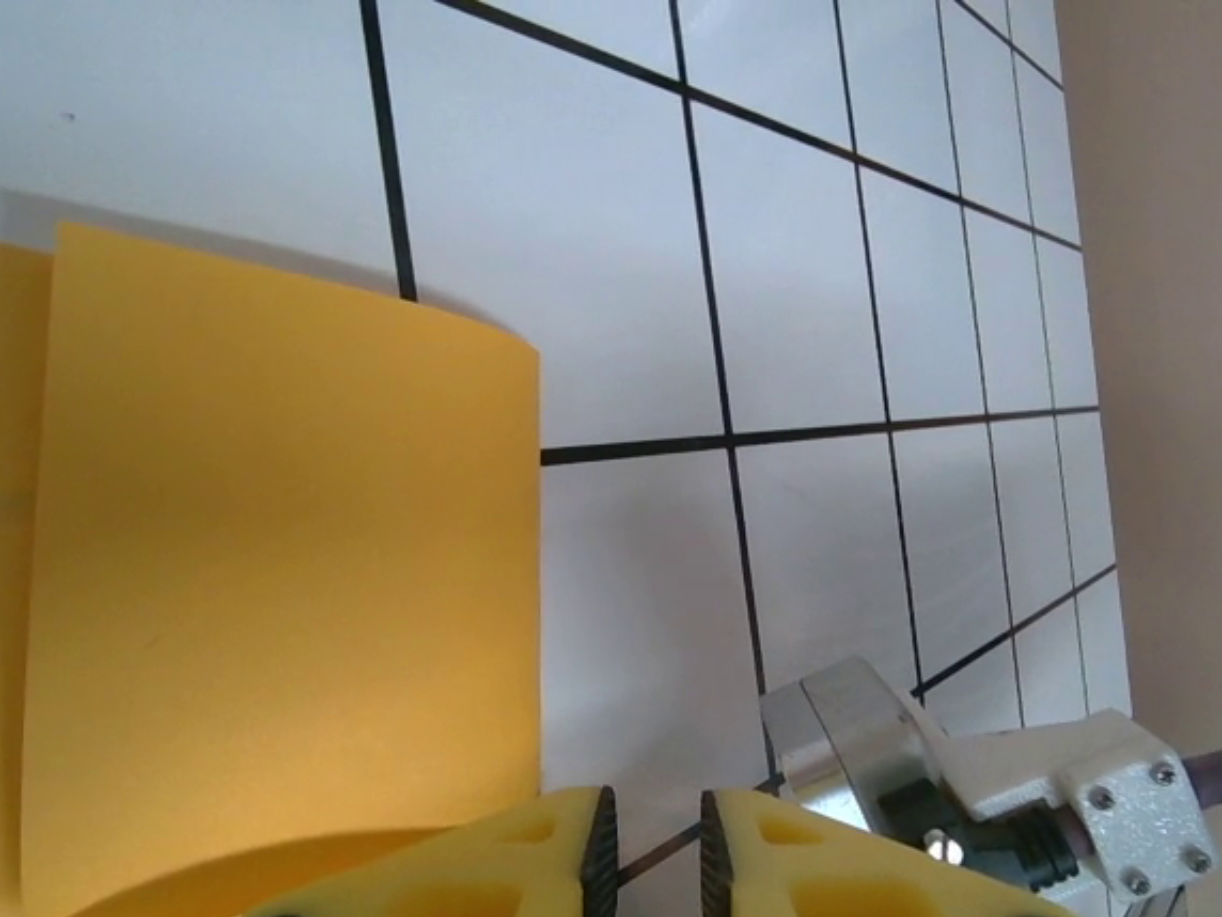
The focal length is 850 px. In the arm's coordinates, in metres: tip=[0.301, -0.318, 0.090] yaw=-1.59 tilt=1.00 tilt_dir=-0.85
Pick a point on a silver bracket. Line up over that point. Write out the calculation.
Silver bracket: at (994, 781)
Where the gripper would land: (309, 758)
Offset right in the picture: about 0.058 m
Offset up in the picture: about -0.001 m
Picture right, in the arm's axes = (cos(yaw), sin(yaw)) = (cos(-1.59), sin(-1.59)) = (-0.019, -1.000)
Picture up, in the arm's axes = (-sin(yaw), cos(yaw)) = (1.000, -0.019)
Move = offset right * picture right + offset up * picture up = 0.058 * (-0.019, -1.000) + (-0.001) * (1.000, -0.019) = (-0.002, -0.058) m
Target = tip + move = (0.301, -0.318) + (-0.002, -0.058) = (0.299, -0.376) m
Length of the move = sqrt((-0.002)^2 + (-0.058)^2) = 0.058 m
Lined up already (within 0.02 m)? 0.058 >= 0.02, so no
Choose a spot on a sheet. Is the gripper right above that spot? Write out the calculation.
Sheet: at (270, 620)
Where the gripper would land: (309, 758)
Offset right in the picture: about -0.008 m
Offset up in the picture: about 0.024 m
Picture right, in the arm's axes = (cos(yaw), sin(yaw)) = (cos(-1.59), sin(-1.59)) = (-0.019, -1.000)
Picture up, in the arm's axes = (-sin(yaw), cos(yaw)) = (1.000, -0.019)
Move = offset right * picture right + offset up * picture up = -0.008 * (-0.019, -1.000) + 0.024 * (1.000, -0.019) = (0.024, 0.008) m
Target = tip + move = (0.301, -0.318) + (0.024, 0.008) = (0.325, -0.310) m
Length of the move = sqrt(0.024^2 + 0.008^2) = 0.025 m
Lined up (within 0.02 m)? 0.025 >= 0.02, so no
